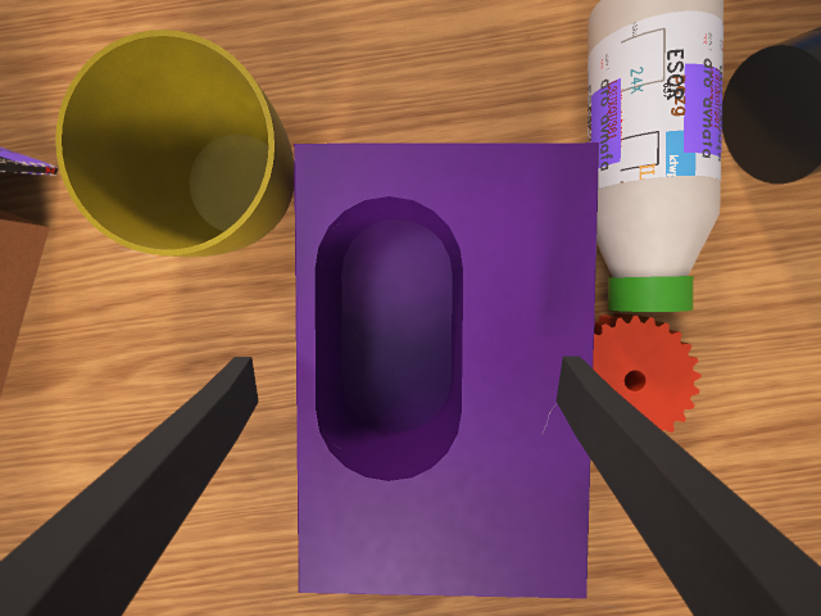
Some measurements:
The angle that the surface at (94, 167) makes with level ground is 87°.
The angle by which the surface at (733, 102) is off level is 90°.
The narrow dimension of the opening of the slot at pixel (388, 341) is 1.9 in.
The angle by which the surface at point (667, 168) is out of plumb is 76°.
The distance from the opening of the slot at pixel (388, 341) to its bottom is 1.9 in.
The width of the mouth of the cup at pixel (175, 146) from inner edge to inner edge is 2.6 in.
